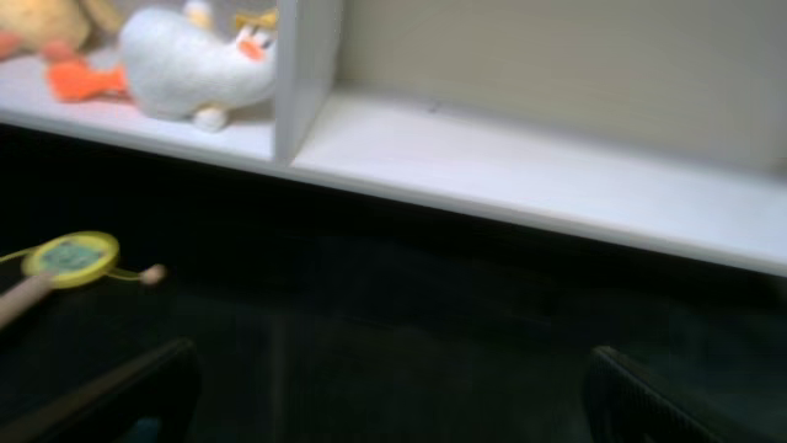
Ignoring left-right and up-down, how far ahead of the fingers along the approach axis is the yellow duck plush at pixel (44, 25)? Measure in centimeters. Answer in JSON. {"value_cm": 24.5}
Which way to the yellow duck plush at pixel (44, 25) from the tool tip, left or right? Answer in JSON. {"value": "left"}
